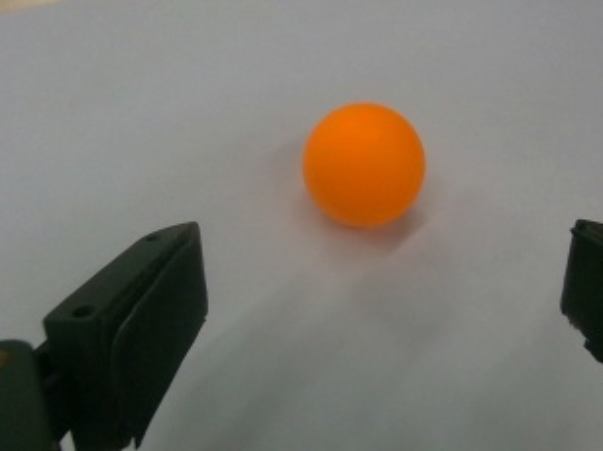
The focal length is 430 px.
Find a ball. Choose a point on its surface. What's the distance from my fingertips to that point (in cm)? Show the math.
Where the fingertips would meet: at (378, 244), depth ≈ 11.4 cm
Ball: at (364, 163), depth ≈ 12.5 cm
Forward = object depth − fingertip depth = 12.5 − 11.4 = 1.1 cm
Right of the fingertips ≈ -0.3 cm
Down from the fingertips ≈ -2.3 cm
Total distance = √(forward² + right² + down²) = √(1.1² + (-0.3)² + (-2.3)²) = 2.6 cm
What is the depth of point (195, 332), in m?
0.09
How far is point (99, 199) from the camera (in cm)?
14.5
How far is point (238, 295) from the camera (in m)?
0.13
